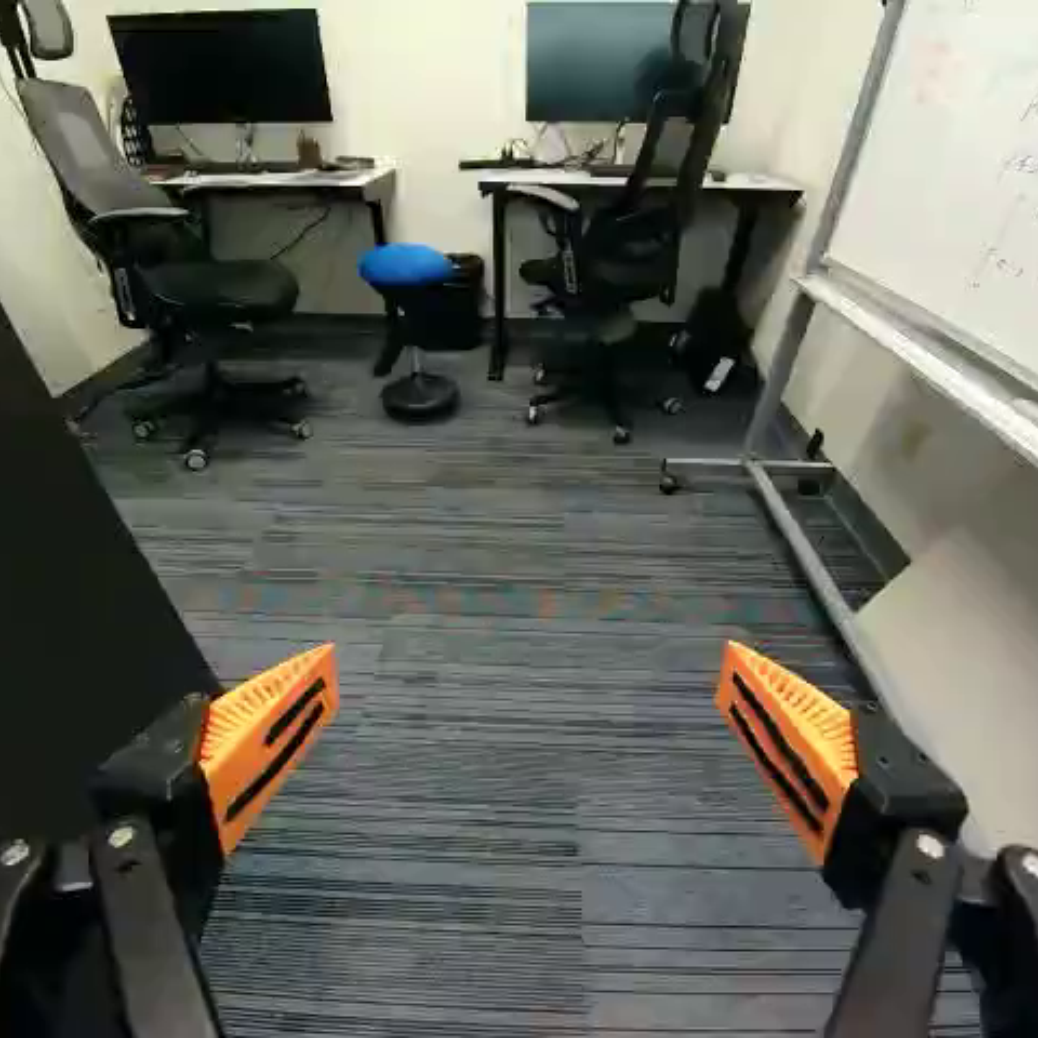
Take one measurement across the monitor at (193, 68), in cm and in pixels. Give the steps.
Actual size: about 78.9 cm
Edge pixels: (123, 70), (322, 65)
Size in the image = sqrt((322 - 123)^2 + (70 - 65)^2) = 199 px
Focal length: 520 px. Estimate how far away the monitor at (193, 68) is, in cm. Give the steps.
Distance from the camera = focal length * actual size / size in the image = 520 * 78.9 / 199 = 206.2 cm
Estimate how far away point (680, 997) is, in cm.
76.0
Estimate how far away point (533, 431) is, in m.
2.05
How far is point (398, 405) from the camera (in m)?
2.05
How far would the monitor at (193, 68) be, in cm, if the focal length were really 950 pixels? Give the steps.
Distance from the camera = focal length * actual size / size in the image = 950 * 78.9 / 199 = 376.7 cm
